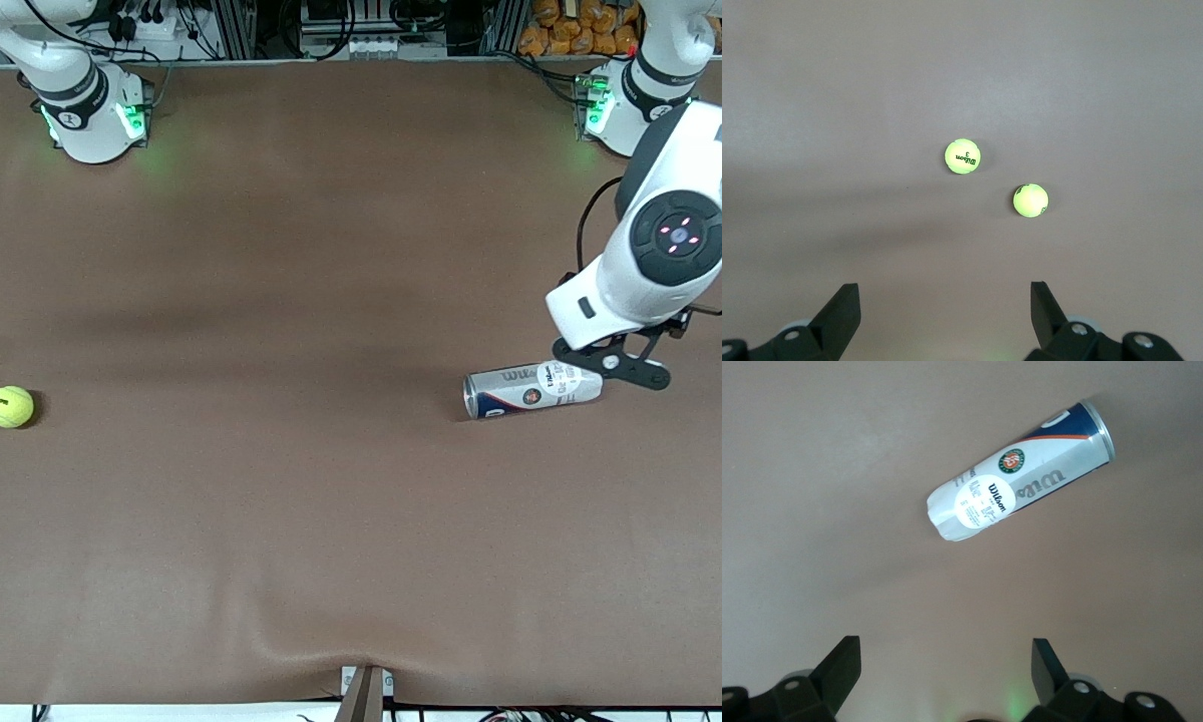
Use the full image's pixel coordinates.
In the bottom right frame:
I need to move sideways to line up with the can seen at (1023, 489), and the move is 0.074 m to the right.
To line up on the can seen at (1023, 489), the camera view shows the gripper should go up.
In the pointing direction, the distance still to close between the jaws and the can seen at (1023, 489) is 0.167 m.
